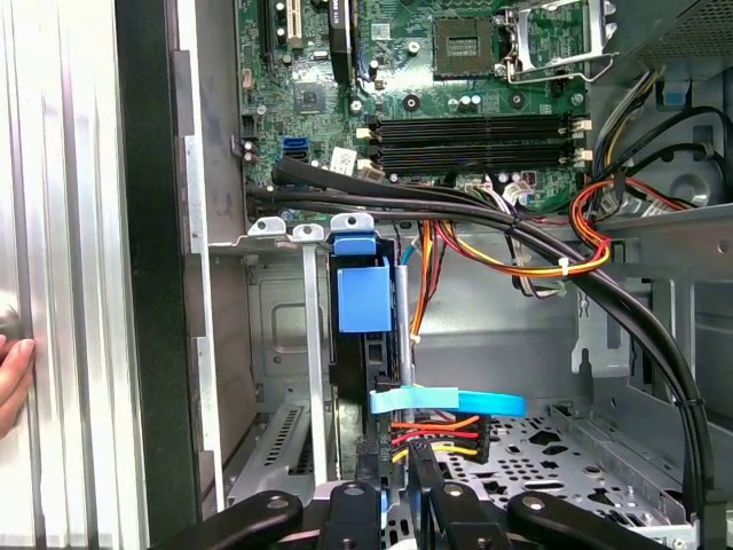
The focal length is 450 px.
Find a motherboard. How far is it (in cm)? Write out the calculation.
Location: (391, 86)
Endpoints: (241, 105), (585, 105)
Apparent span = 585 - 241 = 344 px
True span ≈ 24.4 cm
Distance from the camera = focal length × true span / apparent span = 450 × 24.4 / 344 = 31.9 cm
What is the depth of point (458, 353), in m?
0.344
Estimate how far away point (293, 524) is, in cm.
10.1
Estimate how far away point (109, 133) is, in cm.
33.4
